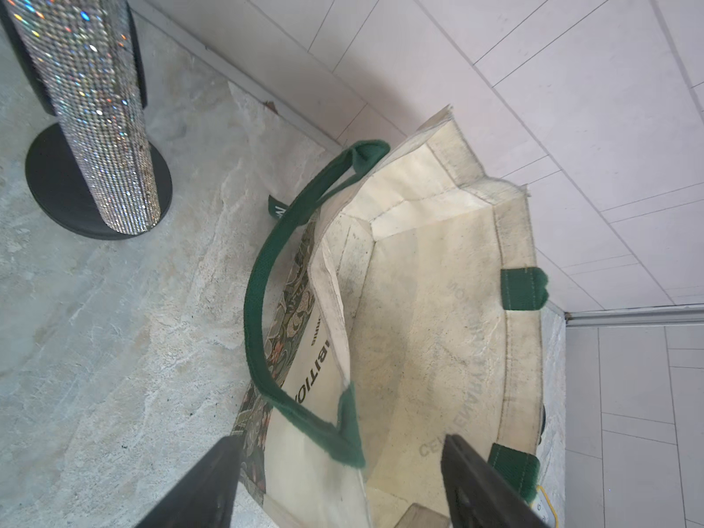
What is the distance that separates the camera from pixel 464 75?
0.349m

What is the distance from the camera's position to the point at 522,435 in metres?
0.248

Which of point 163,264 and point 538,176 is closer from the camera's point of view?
point 163,264

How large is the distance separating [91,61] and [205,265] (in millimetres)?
228

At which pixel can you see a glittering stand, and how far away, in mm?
(93,114), 134 mm

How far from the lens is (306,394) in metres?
0.205

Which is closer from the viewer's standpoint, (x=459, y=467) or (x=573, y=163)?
(x=459, y=467)

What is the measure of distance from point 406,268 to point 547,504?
0.611 m

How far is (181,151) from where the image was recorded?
1.084ft

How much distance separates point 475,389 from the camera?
11.31 inches

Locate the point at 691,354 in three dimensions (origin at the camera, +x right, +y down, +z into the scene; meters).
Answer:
(0.684, 0.170, 0.601)

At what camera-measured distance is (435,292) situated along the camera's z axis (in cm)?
34.6

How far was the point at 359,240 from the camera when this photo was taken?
1.463ft

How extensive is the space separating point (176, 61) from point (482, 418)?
1.590 ft

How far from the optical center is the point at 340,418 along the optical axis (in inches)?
5.51

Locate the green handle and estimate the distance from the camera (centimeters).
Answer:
(258, 290), 25.5 centimeters

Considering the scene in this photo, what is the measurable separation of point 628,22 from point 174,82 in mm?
452

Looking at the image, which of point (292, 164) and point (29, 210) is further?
point (292, 164)

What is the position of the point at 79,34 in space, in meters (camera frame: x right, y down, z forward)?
(-0.099, -0.079, 0.108)
